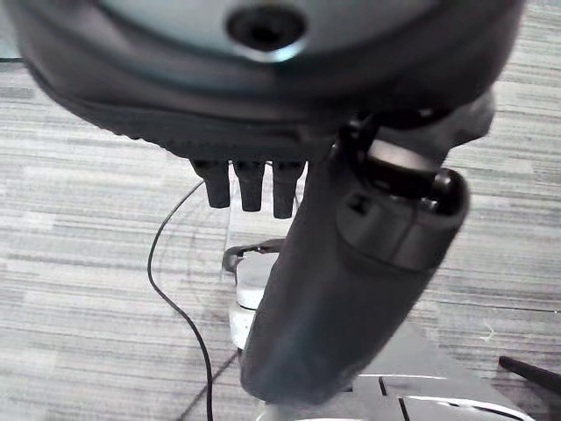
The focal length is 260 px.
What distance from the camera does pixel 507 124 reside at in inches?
26.46

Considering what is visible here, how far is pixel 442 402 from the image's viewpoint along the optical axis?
0.542 ft

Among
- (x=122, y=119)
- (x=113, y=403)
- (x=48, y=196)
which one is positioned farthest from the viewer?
(x=48, y=196)

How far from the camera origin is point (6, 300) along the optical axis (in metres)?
0.58

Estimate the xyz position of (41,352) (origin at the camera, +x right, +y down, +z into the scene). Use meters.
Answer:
(-0.507, 0.283, 0.554)

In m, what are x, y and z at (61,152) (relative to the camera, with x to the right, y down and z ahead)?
(-0.543, -0.169, 0.655)

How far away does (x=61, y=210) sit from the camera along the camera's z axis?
2.043 ft

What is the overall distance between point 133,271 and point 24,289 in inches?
9.58

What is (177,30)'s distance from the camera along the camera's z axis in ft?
0.14

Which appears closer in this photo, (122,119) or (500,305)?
(122,119)

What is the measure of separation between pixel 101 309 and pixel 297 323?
2.085 ft

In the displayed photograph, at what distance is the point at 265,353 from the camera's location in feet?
0.44

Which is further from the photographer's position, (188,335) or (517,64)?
(517,64)

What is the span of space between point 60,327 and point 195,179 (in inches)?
17.08

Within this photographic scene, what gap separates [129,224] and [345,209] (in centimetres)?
65.9

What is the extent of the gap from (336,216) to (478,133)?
3.9 cm

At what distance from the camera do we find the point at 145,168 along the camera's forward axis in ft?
2.12

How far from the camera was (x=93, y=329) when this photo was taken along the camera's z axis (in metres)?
0.57

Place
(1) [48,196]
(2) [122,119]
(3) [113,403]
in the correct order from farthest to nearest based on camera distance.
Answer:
1. (1) [48,196]
2. (3) [113,403]
3. (2) [122,119]

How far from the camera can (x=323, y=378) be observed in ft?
0.39

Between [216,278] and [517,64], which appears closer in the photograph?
[216,278]

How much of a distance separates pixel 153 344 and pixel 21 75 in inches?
31.45

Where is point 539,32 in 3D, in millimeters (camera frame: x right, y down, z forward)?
(764, -547, 736)
